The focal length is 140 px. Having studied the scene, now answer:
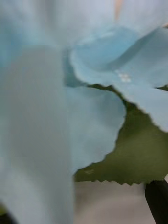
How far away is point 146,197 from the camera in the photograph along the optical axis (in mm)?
103

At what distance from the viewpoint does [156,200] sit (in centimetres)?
8.3

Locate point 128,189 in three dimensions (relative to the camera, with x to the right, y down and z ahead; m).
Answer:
(0.035, 0.058, 0.103)

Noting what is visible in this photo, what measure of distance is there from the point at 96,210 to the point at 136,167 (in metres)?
0.057

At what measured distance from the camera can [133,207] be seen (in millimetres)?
106

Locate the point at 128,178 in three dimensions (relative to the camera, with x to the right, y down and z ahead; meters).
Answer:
(0.031, 0.044, 0.091)

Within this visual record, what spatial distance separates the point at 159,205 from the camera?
8.0 cm

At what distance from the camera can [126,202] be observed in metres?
0.106

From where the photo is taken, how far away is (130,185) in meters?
0.099

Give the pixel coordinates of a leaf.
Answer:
(136, 161)

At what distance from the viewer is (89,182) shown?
0.108 meters

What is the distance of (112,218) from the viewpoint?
11.2 centimetres
